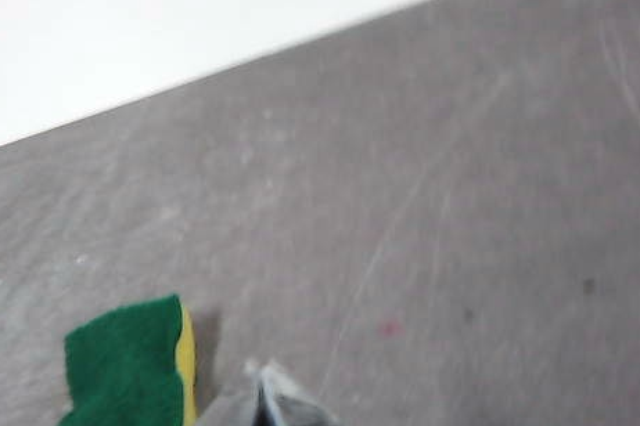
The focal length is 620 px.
the sponge lateral side vs the fingertips - Left
remaining fingertip advance to the sponge - 0.152m
